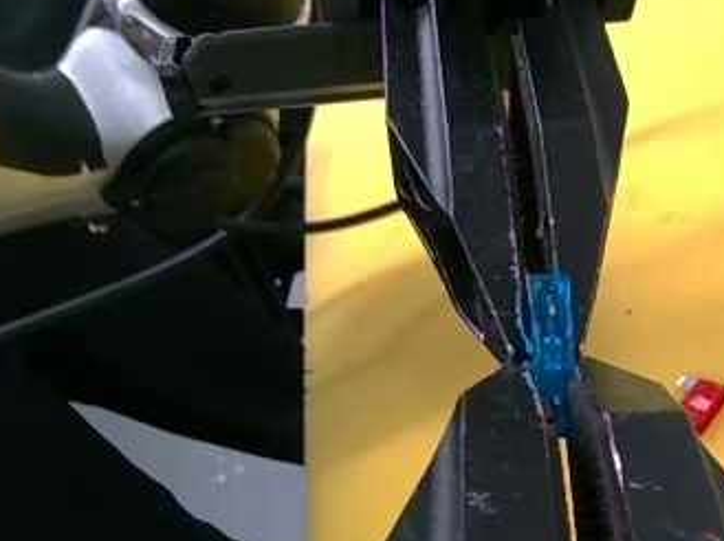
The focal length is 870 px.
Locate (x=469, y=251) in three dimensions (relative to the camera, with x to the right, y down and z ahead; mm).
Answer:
(13, -2, 108)

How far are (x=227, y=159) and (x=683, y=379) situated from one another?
0.174 meters

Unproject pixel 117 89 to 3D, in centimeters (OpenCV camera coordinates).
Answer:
(-8.1, -6.1, 30.7)

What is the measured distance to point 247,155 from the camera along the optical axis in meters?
0.319

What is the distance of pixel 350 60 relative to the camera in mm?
166

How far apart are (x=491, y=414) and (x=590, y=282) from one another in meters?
0.035

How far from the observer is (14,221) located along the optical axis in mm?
308

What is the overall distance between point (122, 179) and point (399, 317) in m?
0.130

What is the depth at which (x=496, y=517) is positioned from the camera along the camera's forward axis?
2.54 inches

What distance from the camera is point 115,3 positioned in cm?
30.4

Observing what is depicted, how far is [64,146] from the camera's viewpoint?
30.5 centimetres

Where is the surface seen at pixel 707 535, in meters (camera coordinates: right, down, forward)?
(0.026, 0.020, 0.062)

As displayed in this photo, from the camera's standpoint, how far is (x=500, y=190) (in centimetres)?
11.4

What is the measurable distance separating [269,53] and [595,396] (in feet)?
0.362

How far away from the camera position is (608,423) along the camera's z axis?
73mm

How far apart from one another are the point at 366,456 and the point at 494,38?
231mm

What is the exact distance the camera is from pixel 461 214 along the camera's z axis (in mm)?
112

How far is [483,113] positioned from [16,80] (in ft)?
0.747
